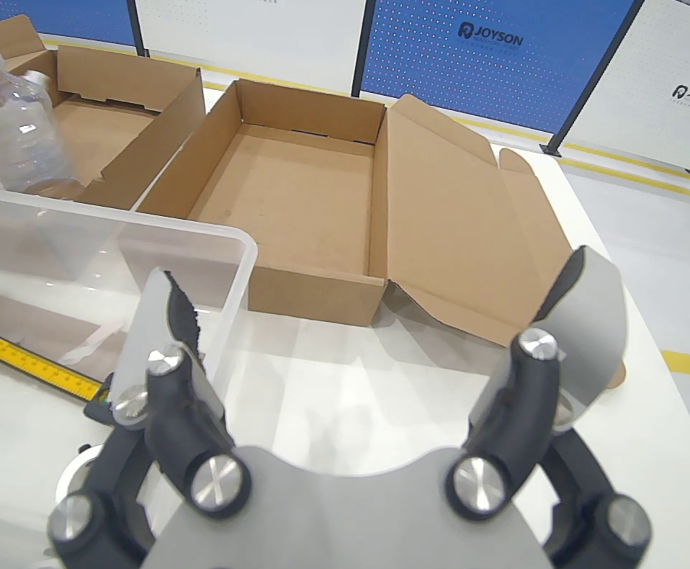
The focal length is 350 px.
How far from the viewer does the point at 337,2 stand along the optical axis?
6.101 feet

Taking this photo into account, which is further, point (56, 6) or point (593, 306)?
point (56, 6)

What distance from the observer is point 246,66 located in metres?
2.223

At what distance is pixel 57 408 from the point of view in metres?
0.246

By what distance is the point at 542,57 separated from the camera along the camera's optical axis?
6.323ft

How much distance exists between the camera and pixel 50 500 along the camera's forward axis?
0.215m

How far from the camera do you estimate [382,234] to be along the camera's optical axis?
326 millimetres

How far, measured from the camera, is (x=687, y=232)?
6.240 feet

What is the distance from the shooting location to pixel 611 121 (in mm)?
2163

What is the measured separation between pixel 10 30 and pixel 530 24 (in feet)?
7.829

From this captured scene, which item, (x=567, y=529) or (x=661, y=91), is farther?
(x=661, y=91)

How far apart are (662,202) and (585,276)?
290.6cm

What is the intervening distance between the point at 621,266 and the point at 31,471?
2.095 m

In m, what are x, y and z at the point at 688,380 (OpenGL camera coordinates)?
(1.292, -0.369, -1.224)

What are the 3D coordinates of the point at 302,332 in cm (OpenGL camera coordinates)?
(-3.7, -4.2, -31.3)

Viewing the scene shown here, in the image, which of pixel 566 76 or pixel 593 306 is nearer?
pixel 593 306

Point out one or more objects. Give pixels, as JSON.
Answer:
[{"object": "clear bin", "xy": [232, 245]}]

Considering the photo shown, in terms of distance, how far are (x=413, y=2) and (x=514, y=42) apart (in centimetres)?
66.4
